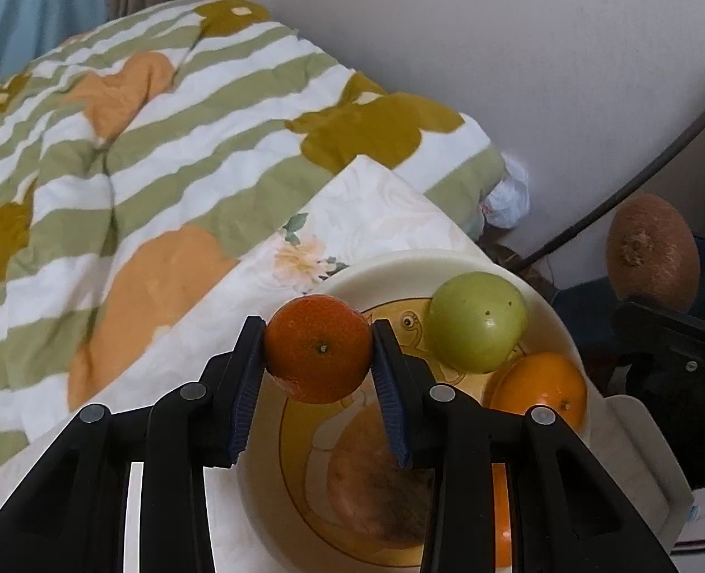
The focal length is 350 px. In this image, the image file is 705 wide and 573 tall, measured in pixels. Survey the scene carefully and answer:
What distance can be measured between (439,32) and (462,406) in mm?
728

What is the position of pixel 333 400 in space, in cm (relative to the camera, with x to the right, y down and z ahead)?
(-0.6, 3.7, 10.8)

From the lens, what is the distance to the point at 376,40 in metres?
0.656

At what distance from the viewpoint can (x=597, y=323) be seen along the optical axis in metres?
0.443

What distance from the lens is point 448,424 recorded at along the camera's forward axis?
72mm

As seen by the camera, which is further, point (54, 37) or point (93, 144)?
point (54, 37)

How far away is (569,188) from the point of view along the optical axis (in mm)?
583

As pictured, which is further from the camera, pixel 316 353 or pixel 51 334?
pixel 51 334

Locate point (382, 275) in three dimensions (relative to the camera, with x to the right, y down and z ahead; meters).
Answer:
(0.016, -0.006, 0.183)

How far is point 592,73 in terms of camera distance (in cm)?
39.7

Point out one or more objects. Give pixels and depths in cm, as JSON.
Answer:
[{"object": "bowl", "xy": [377, 272], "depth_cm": 18.1}, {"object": "small tangerine", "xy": [317, 348], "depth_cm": 10.1}]

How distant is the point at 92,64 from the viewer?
1.551 ft

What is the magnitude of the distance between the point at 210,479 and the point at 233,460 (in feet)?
0.379

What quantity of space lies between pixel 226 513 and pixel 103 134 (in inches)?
21.99

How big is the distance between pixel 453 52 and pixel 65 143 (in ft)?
2.386

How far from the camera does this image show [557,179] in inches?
23.34

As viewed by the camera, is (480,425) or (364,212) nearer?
(480,425)

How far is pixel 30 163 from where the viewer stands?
14.23 inches
